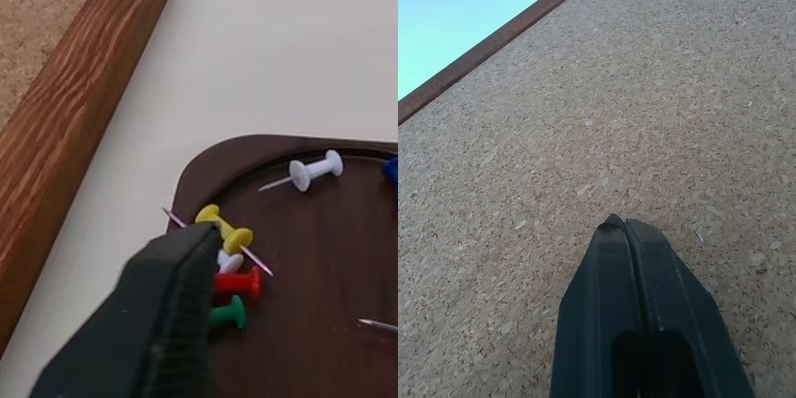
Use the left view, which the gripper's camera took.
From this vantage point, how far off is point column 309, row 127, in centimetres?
18.3
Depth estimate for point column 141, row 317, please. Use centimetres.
7.1
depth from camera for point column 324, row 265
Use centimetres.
14.8
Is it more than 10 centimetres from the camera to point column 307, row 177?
yes
